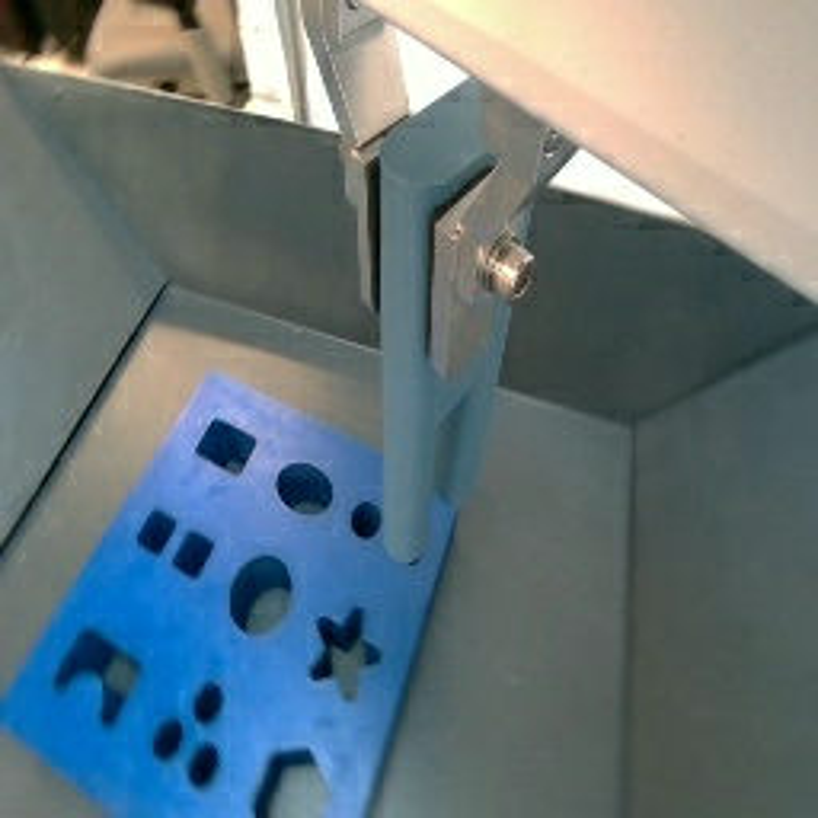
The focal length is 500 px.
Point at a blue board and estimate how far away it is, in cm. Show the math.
Location: (199, 653)
Opposite edges: (99, 544), (393, 724)
Span in the image = √((393 − 99)² + (724 − 544)²) = 345 px
Physical span ≈ 22.8 cm
Depth = focal length × physical span / span in the image = 500 × 22.8 / 345 = 33.0 cm
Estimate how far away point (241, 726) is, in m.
0.30
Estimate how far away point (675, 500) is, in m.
0.39
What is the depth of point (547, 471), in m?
0.44
